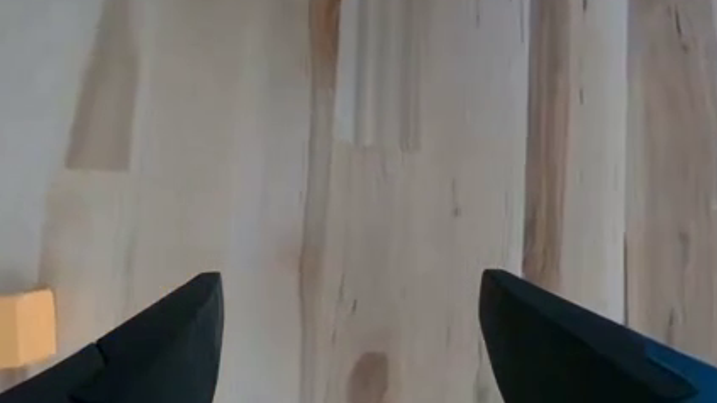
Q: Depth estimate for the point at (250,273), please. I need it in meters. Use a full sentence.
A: The point at (250,273) is at a depth of 0.246 m.
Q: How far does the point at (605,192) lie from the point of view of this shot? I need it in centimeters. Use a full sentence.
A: The distance between the lens and the point at (605,192) is 25.8 cm.
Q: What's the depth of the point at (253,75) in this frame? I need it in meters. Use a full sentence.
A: The point at (253,75) lies at roughly 0.254 m from the camera.
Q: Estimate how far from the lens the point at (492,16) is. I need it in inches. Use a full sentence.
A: The range from the camera to the point at (492,16) is 10.3 in.
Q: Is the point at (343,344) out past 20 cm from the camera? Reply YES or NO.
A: YES.
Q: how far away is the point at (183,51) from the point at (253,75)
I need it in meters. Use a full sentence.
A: As the crow flies, the point at (253,75) to the point at (183,51) is 0.035 m.
